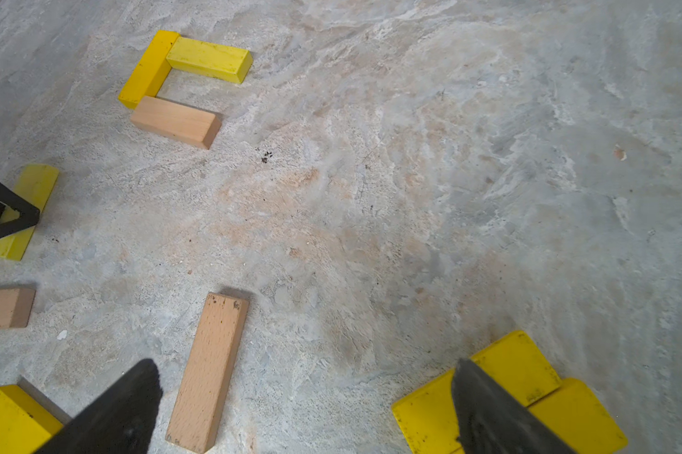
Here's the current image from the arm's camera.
The forward offset of the yellow block at (15, 424) from the gripper's fingertips along the gripper's axis is 2.6 in.
Horizontally, the yellow block at (15, 424) is offset from the gripper to the left.
The lateral and vertical move bringing the gripper in line with the yellow bar at (224, 62) is 3.1 in to the left and 2.5 in up.
The approach-axis offset between the TCP and the yellow bar at (224, 62) is 10.5 in.
